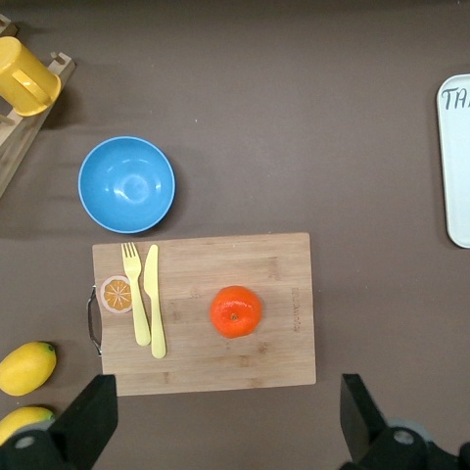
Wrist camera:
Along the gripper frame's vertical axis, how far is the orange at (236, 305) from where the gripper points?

6.0cm down

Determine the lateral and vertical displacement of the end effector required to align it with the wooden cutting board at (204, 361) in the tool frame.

6.7cm to the left / 16.2cm down

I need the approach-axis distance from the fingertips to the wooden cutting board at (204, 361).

40.5cm

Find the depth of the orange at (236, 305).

52.0cm

